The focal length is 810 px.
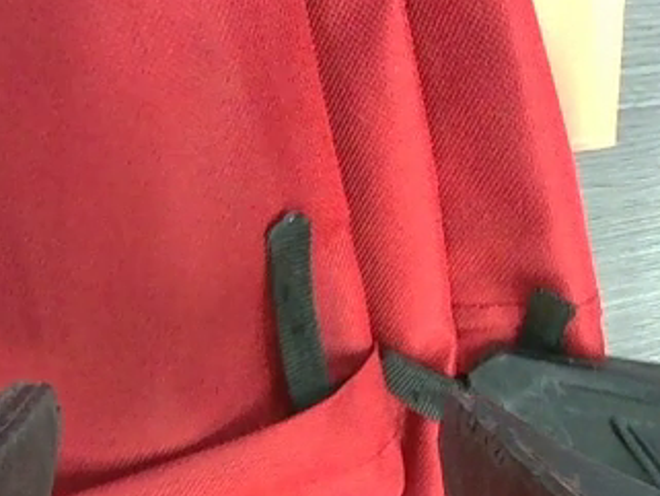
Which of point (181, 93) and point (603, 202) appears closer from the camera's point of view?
point (181, 93)

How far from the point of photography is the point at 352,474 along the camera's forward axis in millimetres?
204

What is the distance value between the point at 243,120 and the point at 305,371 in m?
0.06

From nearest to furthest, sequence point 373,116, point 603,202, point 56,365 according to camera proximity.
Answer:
point 56,365 < point 373,116 < point 603,202

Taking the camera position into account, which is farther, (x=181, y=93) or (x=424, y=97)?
(x=424, y=97)

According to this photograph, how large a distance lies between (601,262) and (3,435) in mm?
298

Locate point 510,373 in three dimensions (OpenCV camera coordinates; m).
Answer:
(0.045, 0.032, 0.206)

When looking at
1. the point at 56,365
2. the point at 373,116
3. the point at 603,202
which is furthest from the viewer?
the point at 603,202

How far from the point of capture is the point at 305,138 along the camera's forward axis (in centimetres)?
19.8

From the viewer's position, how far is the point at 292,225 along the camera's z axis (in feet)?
0.65

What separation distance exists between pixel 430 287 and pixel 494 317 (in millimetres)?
19

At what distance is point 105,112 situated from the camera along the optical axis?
175 mm

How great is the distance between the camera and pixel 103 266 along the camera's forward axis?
0.588 feet

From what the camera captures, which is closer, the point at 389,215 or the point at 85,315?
the point at 85,315

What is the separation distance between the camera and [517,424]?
118 mm

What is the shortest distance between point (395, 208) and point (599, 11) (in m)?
0.15

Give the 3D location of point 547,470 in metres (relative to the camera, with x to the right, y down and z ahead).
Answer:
(0.026, 0.027, 0.099)

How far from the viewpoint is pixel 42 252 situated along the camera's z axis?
173 millimetres

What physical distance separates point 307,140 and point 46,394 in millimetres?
93

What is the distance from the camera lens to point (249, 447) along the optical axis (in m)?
0.19

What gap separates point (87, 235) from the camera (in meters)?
0.18

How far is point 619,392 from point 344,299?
7.0 centimetres

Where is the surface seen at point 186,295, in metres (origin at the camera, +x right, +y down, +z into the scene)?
(-0.034, 0.011, 0.188)
